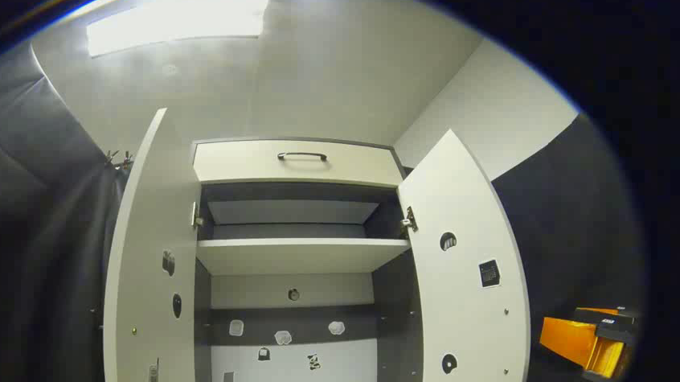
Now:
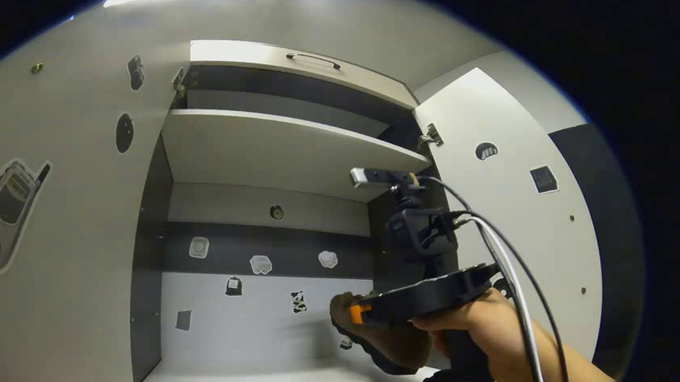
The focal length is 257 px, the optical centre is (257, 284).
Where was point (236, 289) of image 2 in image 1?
[266, 356]
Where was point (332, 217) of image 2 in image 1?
[340, 291]
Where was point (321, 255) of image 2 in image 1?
[331, 325]
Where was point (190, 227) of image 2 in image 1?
[228, 313]
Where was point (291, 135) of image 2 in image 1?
[290, 249]
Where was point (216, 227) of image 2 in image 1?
[247, 311]
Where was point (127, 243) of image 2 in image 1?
[190, 355]
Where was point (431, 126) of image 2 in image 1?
[409, 210]
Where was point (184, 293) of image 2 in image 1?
[227, 360]
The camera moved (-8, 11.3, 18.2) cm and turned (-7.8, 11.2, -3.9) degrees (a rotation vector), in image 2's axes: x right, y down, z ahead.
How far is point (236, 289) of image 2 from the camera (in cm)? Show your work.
In image 1: (266, 356)
Lens distortion: too large to triangulate
Estimated depth ≈ 50.9 cm
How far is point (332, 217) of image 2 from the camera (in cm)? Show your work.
In image 1: (340, 291)
Lens distortion: too large to triangulate
Estimated depth ≈ 56.1 cm
